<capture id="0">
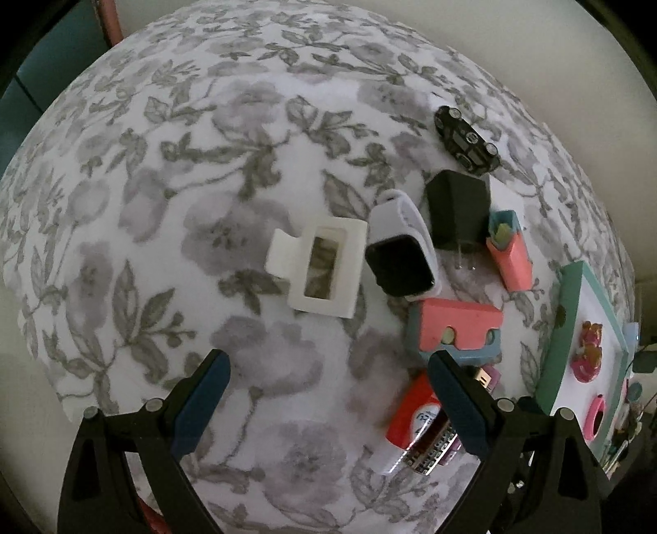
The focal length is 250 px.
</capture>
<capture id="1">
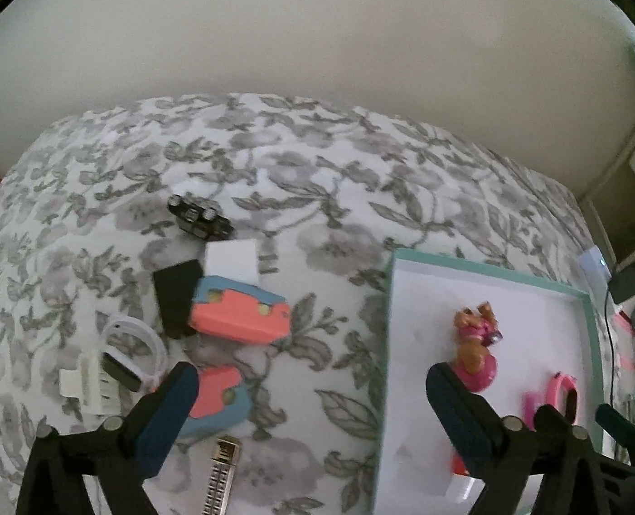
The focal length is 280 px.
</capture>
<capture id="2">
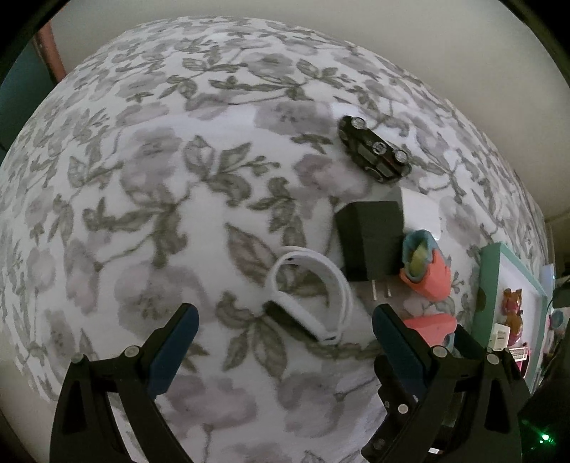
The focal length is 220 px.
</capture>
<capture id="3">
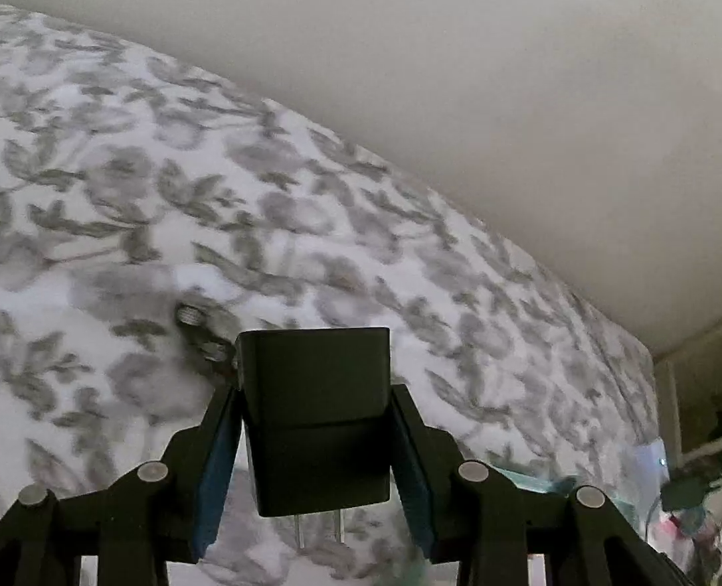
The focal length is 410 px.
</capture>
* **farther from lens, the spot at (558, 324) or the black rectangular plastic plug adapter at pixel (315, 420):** spot at (558, 324)
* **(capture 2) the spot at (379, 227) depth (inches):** 5.2
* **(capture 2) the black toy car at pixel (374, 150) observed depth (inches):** 6.0
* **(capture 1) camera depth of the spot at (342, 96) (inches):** 16.6
